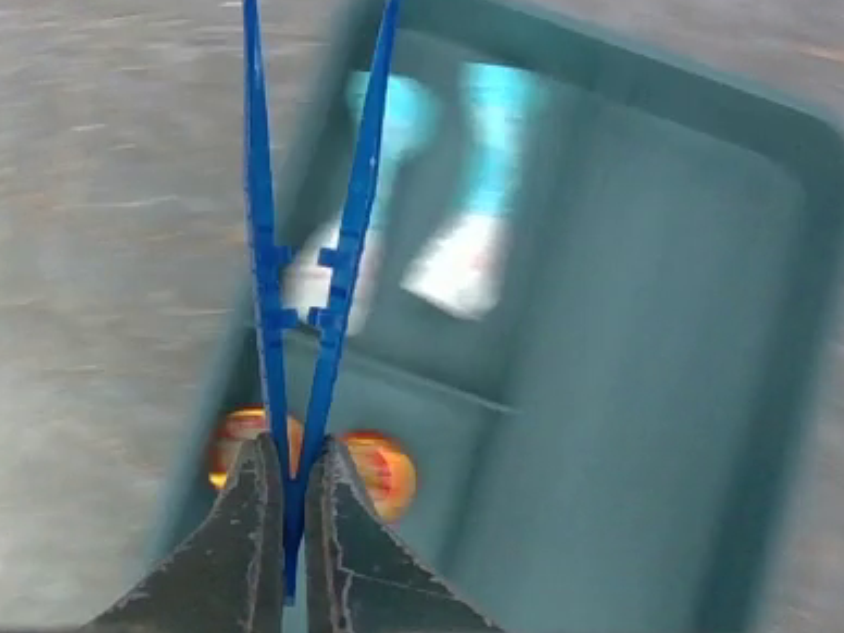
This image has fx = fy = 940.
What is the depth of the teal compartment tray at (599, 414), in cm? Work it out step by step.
True size ≈ 12.1 cm
Opposite edges: (379, 276), (815, 389)
Size in the image = √((815 − 379)² + (389 − 276)²) = 450 px
Distance = focal length × true size / size in the image = 940 × 12.1 / 450 = 25.3 cm
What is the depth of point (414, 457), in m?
0.264
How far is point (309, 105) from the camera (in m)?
0.271
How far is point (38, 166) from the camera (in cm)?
26.9
